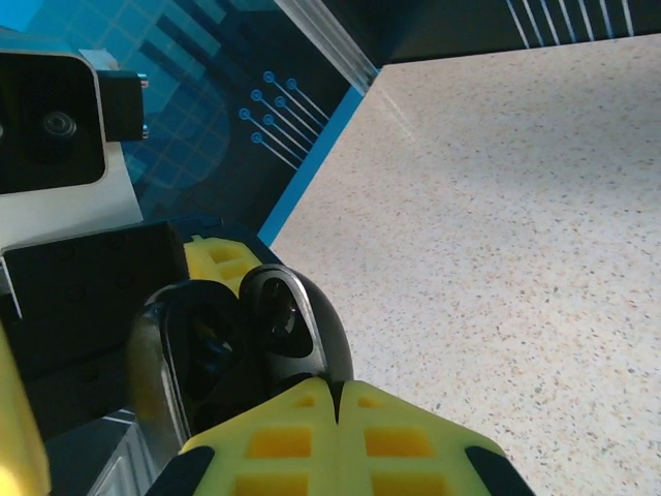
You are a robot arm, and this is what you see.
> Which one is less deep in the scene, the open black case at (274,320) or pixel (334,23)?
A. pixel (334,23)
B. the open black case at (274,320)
B. the open black case at (274,320)
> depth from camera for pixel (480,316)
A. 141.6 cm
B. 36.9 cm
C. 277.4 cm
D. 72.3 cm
B. 36.9 cm
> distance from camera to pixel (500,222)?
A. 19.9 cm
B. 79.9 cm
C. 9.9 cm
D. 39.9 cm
D. 39.9 cm
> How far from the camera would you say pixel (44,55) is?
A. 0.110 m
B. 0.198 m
A. 0.110 m
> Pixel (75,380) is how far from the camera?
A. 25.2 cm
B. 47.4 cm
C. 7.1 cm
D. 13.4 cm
D. 13.4 cm
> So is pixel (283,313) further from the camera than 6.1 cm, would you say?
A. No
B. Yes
B. Yes
